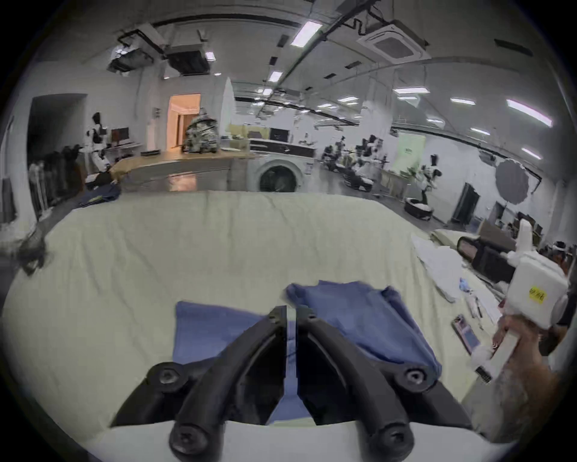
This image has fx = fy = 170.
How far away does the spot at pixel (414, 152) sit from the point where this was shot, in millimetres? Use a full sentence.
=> Looking through the camera, the spot at pixel (414, 152) is about 3715 mm away.
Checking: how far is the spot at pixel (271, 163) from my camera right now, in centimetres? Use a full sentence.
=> Looking through the camera, the spot at pixel (271, 163) is about 135.2 cm away.
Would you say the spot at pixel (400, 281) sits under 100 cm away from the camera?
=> yes
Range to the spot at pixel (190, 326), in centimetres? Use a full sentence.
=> In camera coordinates, the spot at pixel (190, 326) has a depth of 24.4 cm.
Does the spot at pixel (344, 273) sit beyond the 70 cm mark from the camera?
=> no
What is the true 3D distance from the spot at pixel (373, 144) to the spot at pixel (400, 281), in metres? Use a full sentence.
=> Measured point to point, the spot at pixel (373, 144) and the spot at pixel (400, 281) are 4.478 m apart.
